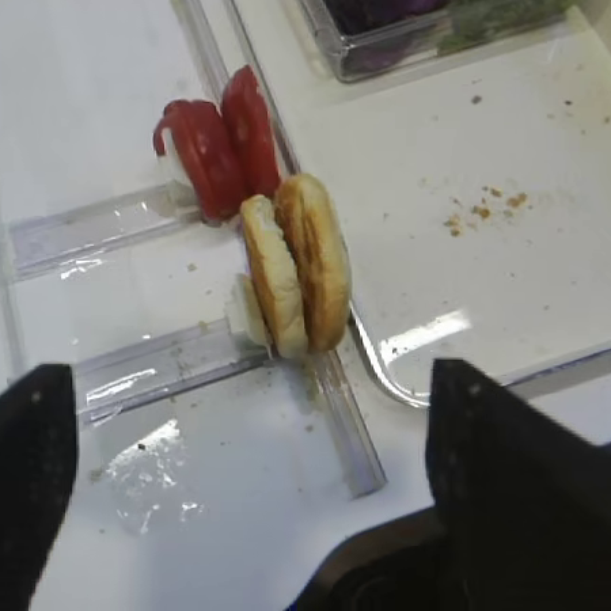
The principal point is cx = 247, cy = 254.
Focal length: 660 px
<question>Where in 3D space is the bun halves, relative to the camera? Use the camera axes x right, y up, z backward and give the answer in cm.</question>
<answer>2.3, -1.3, -31.4</answer>
